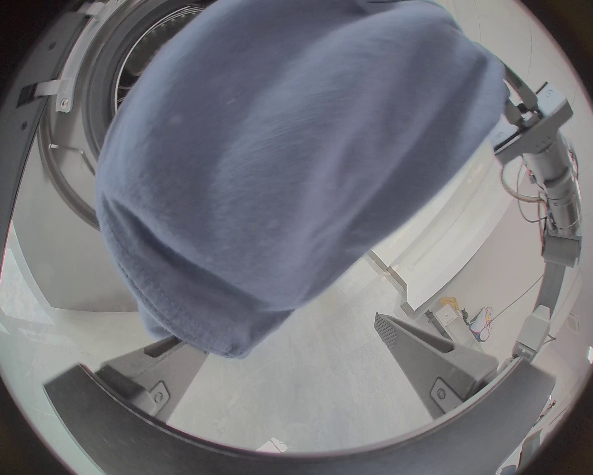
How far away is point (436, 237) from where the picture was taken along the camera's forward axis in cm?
188.0

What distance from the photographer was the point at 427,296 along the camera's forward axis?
1.31 m

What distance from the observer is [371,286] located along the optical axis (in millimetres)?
1376

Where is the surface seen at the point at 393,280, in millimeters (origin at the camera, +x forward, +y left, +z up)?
(2143, -1468, -660)

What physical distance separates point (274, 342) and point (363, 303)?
0.79m

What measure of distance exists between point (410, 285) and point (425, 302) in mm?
713

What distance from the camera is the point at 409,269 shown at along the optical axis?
2146 millimetres

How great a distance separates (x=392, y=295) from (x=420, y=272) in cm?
92.7

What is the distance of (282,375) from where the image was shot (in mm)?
371

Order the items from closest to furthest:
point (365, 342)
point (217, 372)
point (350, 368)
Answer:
point (217, 372)
point (350, 368)
point (365, 342)

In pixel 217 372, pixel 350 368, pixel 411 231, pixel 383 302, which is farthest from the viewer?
pixel 411 231

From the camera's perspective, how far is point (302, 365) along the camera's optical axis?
43.0cm

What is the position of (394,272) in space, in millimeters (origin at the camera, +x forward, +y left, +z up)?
(2300, -1582, -570)

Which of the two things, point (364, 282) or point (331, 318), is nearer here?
point (331, 318)

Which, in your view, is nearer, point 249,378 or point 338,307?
point 249,378

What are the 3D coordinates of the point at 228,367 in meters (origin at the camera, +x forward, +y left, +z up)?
(0.311, 0.169, -0.324)

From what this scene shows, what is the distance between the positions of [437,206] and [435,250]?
64.7 cm

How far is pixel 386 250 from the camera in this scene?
7.183 feet

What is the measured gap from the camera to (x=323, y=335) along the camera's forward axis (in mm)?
586

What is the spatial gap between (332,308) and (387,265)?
1.81 m

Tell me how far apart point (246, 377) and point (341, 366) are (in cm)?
37.7

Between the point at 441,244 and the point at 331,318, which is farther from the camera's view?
the point at 441,244

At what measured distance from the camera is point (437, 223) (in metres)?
1.87
